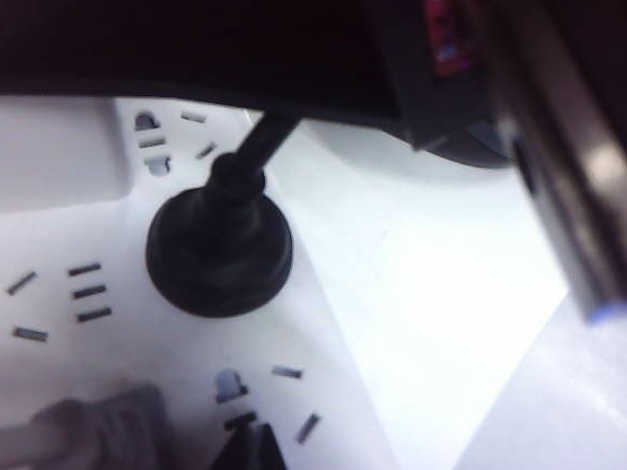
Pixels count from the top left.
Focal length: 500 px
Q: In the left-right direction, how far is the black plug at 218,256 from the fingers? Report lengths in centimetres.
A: left by 1.2
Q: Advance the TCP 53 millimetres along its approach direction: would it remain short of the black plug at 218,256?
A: no
